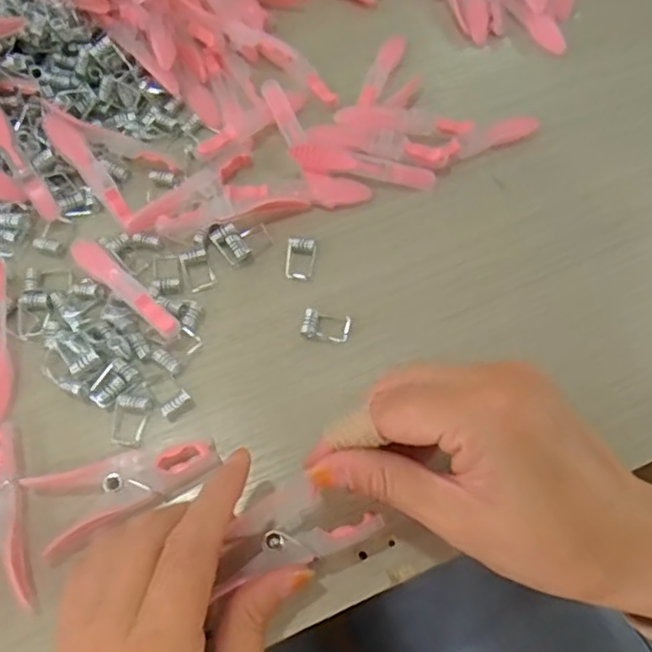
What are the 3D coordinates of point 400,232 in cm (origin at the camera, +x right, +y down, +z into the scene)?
(4.0, -5.0, 34.5)

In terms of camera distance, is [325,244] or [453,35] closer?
[325,244]

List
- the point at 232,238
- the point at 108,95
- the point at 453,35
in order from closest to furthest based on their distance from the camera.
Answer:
1. the point at 232,238
2. the point at 108,95
3. the point at 453,35

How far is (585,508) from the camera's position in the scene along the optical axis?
0.211 m

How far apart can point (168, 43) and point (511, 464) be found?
1.011 ft

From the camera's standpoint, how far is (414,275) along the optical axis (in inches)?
13.20

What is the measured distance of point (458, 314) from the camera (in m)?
0.324

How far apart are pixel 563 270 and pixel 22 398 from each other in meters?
0.273

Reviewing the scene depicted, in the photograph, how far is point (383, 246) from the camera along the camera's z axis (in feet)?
1.120

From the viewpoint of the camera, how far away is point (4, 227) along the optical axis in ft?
1.083

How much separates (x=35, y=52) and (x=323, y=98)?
0.168 metres

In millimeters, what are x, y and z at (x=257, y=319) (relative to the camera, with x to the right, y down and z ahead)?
(-34, -3, 320)

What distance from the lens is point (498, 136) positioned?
372mm

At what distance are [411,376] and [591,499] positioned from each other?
2.92 inches

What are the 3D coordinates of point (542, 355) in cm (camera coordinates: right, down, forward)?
(10.5, 1.4, 31.2)

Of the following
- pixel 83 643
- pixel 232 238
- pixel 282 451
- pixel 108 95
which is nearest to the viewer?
pixel 83 643

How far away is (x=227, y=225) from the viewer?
0.335 metres

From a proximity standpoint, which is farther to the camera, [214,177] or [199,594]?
[214,177]

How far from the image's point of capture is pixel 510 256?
336mm

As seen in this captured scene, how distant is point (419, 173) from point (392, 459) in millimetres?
181

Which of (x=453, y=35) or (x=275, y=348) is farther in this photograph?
(x=453, y=35)

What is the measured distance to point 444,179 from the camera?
0.358 meters

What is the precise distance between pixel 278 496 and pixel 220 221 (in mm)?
144
